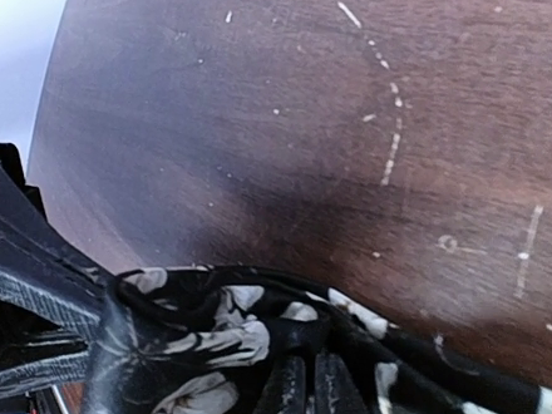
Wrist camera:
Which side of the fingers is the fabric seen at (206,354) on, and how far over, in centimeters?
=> Looks like 2.0 cm left.
